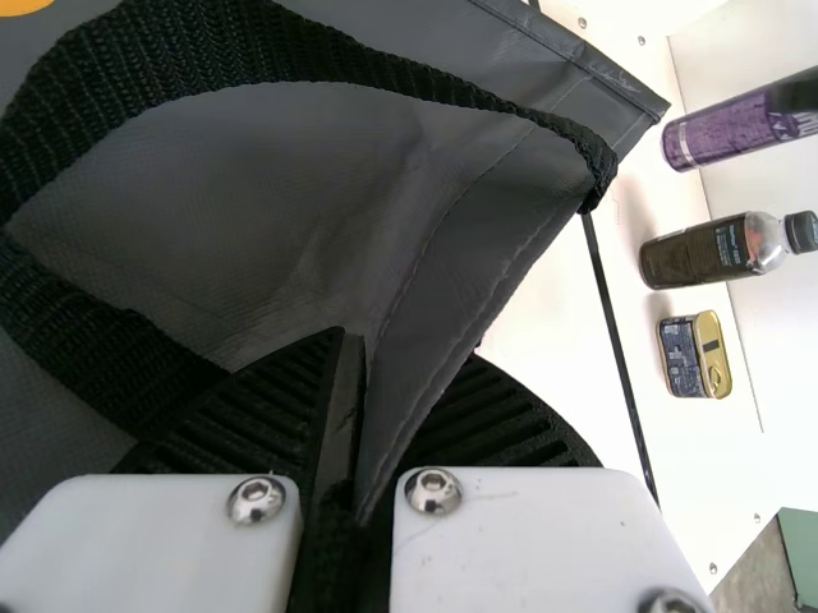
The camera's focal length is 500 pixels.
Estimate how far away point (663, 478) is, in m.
0.545
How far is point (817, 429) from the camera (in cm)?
65.8
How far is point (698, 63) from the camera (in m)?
0.693
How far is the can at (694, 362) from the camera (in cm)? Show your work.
Actual size ≈ 9.2 cm
Endpoints: (685, 316), (702, 397)
Size in the image = √((702 - 685)² + (397 - 316)²) = 83 px
Depth = focal length × actual size / size in the image = 500 × 9.2 / 83 = 55.4 cm
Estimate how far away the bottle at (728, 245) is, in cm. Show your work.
Actual size ≈ 6.3 cm
Endpoints: (724, 217), (734, 277)
Size in the image = √((734 - 724)² + (277 - 217)²) = 61 px
Depth = focal length × actual size / size in the image = 500 × 6.3 / 61 = 51.6 cm
